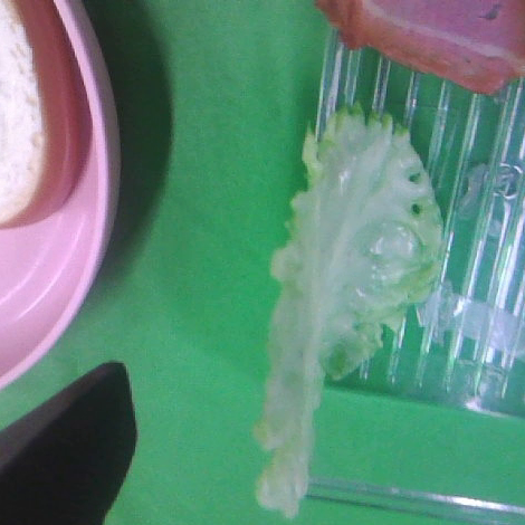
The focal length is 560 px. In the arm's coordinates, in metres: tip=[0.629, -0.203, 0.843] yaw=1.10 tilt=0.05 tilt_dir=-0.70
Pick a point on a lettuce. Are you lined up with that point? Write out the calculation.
Lettuce: at (359, 259)
Spot straight below the gripper: (337, 261)
Gap right in the image ≈ 0.008 m
Gap up in the image ≈ -0.005 m
Image right, in the arm's axes = (cos(yaw), sin(yaw)) = (cos(1.10), sin(1.10)) = (0.454, 0.891)
Image up, in the arm's axes = (-sin(yaw), cos(yaw)) = (-0.891, 0.454)
Move = gap right × image right + gap up × image up = 0.008 × (0.454, 0.891) + (-0.005) × (-0.891, 0.454) = (0.008, 0.005) m
New position = tip + move = (0.629, -0.203) + (0.008, 0.005) = (0.637, -0.198) m
Distance to move = √(0.008² + 0.005²) = 0.009 m
Lined up (within 0.02 m)? 0.009 < 0.02, so yes
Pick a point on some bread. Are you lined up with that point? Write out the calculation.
Bread: at (31, 133)
Spot straight below the gripper: (337, 261)
Gap right in the image ≈ -0.095 m
Gap up in the image ≈ 0.038 m
Image right, in the arm's axes = (cos(yaw), sin(yaw)) = (cos(1.10), sin(1.10)) = (0.454, 0.891)
Image up, in the arm's axes = (-sin(yaw), cos(yaw)) = (-0.891, 0.454)
Move = gap right × image right + gap up × image up = -0.095 × (0.454, 0.891) + 0.038 × (-0.891, 0.454) = (-0.077, -0.067) m
New position = tip + move = (0.629, -0.203) + (-0.077, -0.067) = (0.552, -0.270) m
Distance to move = √((-0.077)² + (-0.067)²) = 0.102 m
Lined up (within 0.02 m)? 0.102 ≥ 0.02, so no
